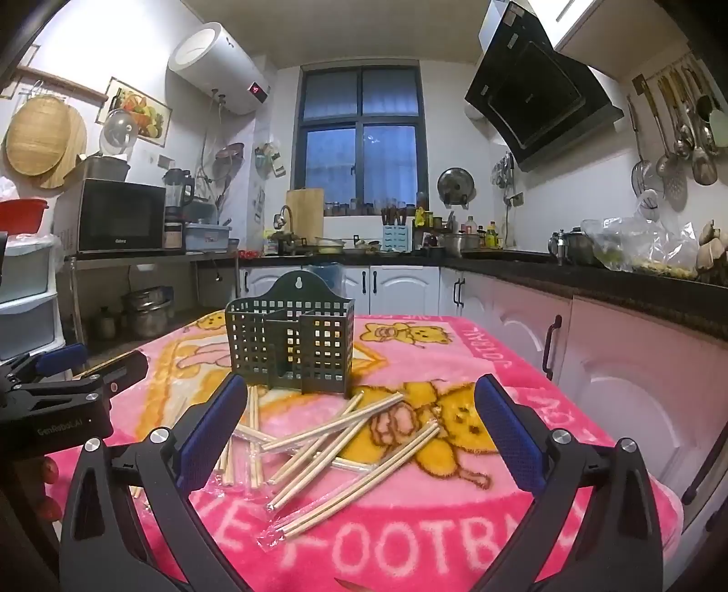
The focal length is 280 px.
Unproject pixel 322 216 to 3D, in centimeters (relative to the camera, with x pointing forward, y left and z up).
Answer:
(212.2, 30.6, 64.5)

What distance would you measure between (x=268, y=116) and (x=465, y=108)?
1716mm

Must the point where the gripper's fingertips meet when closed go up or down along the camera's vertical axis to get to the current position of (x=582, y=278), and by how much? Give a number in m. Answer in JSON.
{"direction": "up", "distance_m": 0.068}

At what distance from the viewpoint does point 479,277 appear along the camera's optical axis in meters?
0.909

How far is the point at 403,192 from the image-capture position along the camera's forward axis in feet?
7.129

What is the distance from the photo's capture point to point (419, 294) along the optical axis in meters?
1.603

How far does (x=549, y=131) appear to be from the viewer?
35.17 inches

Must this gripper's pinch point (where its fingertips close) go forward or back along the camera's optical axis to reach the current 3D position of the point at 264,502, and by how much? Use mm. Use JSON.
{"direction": "forward", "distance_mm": 34}

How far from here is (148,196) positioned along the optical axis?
0.798 metres

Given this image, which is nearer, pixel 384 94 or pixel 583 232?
pixel 583 232

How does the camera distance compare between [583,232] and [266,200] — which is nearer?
[583,232]

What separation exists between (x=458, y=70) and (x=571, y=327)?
2.674m

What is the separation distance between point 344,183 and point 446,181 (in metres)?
0.846

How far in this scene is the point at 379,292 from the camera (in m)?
1.626

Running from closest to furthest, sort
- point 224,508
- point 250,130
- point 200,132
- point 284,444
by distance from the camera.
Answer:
point 224,508 < point 284,444 < point 200,132 < point 250,130

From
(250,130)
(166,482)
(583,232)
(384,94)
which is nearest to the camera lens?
(166,482)

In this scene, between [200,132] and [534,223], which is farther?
[200,132]

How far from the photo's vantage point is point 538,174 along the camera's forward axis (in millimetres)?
1247

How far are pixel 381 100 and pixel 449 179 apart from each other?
3.402 feet

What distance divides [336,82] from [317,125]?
55.3 cm

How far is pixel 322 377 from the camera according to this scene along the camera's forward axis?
35.5cm

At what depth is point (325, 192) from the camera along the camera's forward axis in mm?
2242

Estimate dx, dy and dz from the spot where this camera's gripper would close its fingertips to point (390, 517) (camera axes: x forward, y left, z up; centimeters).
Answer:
(2.6, -2.0, -12.1)

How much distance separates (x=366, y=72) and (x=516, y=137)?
175.4 cm

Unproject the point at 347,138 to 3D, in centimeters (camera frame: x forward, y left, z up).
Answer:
(217.9, 12.3, 141.5)

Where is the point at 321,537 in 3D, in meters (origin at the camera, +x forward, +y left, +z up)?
(0.136, 0.027, -0.161)

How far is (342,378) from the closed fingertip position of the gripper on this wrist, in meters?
0.233
